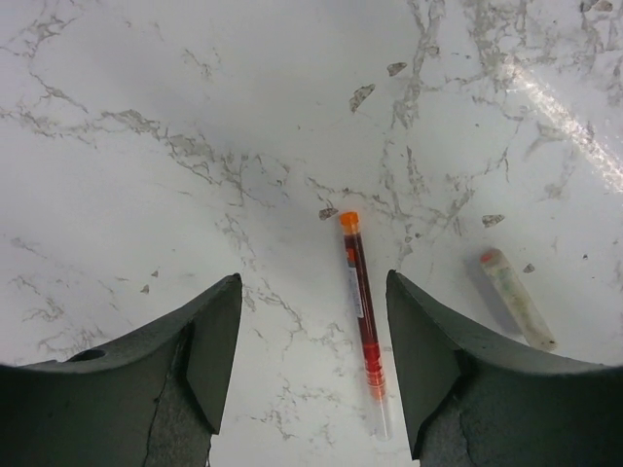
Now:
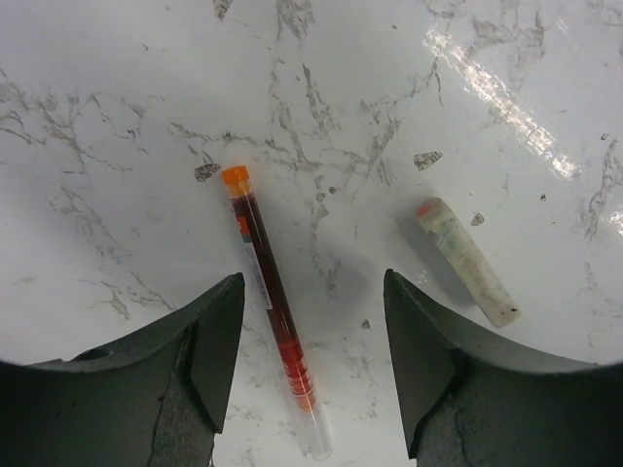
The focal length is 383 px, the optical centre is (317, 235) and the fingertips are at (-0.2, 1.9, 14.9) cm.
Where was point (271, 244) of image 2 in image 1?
[368, 269]
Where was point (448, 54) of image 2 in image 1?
[516, 146]
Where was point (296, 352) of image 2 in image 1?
[375, 352]
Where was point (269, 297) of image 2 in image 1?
[361, 308]
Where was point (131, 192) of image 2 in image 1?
[272, 222]
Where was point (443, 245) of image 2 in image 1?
[499, 286]
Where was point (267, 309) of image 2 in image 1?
[358, 317]
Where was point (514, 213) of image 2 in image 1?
[560, 267]
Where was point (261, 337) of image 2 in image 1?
[349, 337]
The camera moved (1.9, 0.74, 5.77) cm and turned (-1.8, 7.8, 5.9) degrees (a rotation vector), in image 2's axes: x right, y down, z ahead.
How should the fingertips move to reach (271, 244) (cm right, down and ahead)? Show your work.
Match in image 1: (368, 269)
Lens distortion: small
Without the rotation = (368, 269) rotated by (1.8, -7.8, -5.9) degrees = (318, 254)
Disparity in x = 318 - 271 = 47 px
Pixels from centre = 318 - 317 = 1 px
Depth = (focal length × move right - pixels from centre × move ahead) / disparity = (383 × 1.9 - 1 × 5.77) / 47 = (727.7 - 5.77) / 47 = 721.93 / 47 = 15.4 cm
Right of the camera = (x - centre x) × depth / focal length = (271 - 317) × 15.4 / 383 = -1.8 cm
Down from the camera = (y - centre y) × depth / focal length = (244 - 235) × 15.4 / 383 = 0.4 cm
From the fingertips = (right, down, depth) - fingertips = (-1.8, 0.4, 15.4) - (-0.2, 1.9, 14.9) = (-1.6, -1.5, 0.5) cm
Between the fingers? maybe
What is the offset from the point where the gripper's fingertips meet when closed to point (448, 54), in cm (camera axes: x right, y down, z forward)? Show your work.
Match in image 1: (516, 146)
Lens distortion: small
Without the rotation = (516, 146) rotated by (1.8, -7.8, -5.9) degrees = (445, 122)
Disparity in y = 122 - 54 = 68 px
Pixels from centre = 122 - 235 = -113 px
Depth = (focal length × move down - pixels from centre × move ahead) / disparity = (383 × 0.74 - (-113) × 5.77) / 68 = (283.42 - (-652.01)) / 68 = 935.43 / 68 = 13.8 cm
Right of the camera = (x - centre x) × depth / focal length = (448 - 317) × 13.8 / 383 = 4.7 cm
Down from the camera = (y - centre y) × depth / focal length = (54 - 235) × 13.8 / 383 = -6.5 cm
From the fingertips = (right, down, depth) - fingertips = (4.7, -6.5, 13.8) - (-0.2, 1.9, 14.9) = (4.9, -8.4, -1.1) cm
Between the fingers? no
